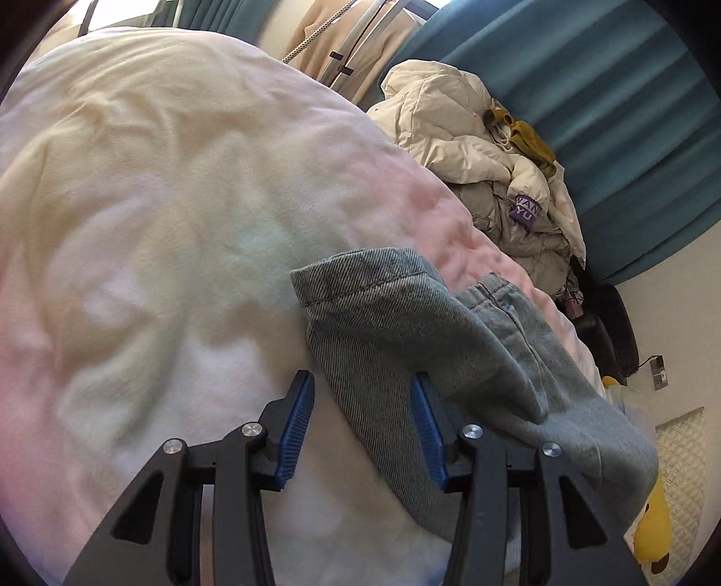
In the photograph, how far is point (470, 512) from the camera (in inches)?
1.89

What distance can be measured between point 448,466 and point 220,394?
8.6 centimetres

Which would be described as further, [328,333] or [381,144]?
[381,144]

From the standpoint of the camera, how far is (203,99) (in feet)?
0.373

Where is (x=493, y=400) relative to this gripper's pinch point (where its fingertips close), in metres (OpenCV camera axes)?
(0.075, 0.017, 0.005)

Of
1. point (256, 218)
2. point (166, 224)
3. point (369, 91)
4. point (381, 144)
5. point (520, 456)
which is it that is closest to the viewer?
point (520, 456)

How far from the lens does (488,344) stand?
12.1cm

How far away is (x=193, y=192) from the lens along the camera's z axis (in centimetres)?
10.9

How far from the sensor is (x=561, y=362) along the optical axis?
18.4 centimetres

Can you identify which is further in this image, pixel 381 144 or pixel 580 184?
pixel 580 184

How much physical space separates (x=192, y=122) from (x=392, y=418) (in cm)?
19.5

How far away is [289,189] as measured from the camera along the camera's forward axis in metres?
0.138

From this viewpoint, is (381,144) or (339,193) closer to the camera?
(339,193)

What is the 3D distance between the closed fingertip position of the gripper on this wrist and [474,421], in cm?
7.3

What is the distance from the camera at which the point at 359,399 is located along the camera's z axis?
124 mm

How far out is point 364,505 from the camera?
114 mm

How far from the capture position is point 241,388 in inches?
4.00

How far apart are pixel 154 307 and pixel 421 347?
11.6 centimetres

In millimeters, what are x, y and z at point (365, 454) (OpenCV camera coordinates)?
(3, 74, 125)

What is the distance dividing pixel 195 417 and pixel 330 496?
0.230 feet

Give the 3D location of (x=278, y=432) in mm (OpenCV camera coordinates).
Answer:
(-26, 39, 79)

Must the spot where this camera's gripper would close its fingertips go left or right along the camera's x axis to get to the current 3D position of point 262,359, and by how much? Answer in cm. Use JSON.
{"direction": "left", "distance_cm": 4.1}

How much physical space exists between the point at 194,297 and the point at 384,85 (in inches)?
34.39

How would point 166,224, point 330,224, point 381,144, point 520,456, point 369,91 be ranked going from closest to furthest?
point 520,456 → point 166,224 → point 330,224 → point 381,144 → point 369,91

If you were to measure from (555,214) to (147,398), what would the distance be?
0.950 m

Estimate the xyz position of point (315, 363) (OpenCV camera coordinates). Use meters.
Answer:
(-0.020, 0.026, 0.125)

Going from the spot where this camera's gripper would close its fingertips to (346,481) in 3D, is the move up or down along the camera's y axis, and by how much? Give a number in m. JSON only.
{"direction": "down", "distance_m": 0.049}
